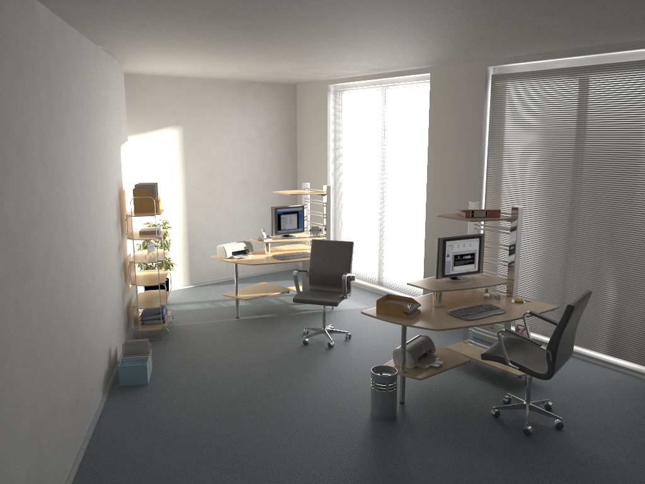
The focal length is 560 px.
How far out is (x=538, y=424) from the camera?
432cm

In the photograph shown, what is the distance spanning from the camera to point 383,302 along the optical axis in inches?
182

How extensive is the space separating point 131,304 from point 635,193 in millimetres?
5364

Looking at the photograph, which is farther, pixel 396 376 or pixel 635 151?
pixel 635 151

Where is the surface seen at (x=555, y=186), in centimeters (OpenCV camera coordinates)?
(237, -57, 568)

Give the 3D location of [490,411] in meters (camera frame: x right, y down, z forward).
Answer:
(1.36, 1.37, 4.52)

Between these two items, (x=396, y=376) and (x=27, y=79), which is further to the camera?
(x=396, y=376)

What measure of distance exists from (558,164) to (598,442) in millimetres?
2748

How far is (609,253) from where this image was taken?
532 centimetres

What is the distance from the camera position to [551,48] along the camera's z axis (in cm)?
523

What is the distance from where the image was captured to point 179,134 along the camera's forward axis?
25.7 feet

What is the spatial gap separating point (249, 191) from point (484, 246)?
4440 mm

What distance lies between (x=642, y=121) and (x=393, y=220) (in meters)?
3.43

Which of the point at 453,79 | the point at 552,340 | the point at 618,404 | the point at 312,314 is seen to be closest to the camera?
the point at 552,340

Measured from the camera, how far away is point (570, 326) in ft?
13.3

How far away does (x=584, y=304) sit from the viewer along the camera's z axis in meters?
4.14

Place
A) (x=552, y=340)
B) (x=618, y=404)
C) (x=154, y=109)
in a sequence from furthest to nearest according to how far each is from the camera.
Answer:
(x=154, y=109) → (x=618, y=404) → (x=552, y=340)

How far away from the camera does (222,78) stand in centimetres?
793

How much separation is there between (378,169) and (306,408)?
13.7 ft

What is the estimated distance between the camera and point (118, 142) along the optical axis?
598cm

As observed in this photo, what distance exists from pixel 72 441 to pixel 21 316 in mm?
1311

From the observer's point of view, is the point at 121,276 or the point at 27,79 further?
the point at 121,276

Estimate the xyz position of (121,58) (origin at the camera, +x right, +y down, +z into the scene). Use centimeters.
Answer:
(-211, -193, 589)
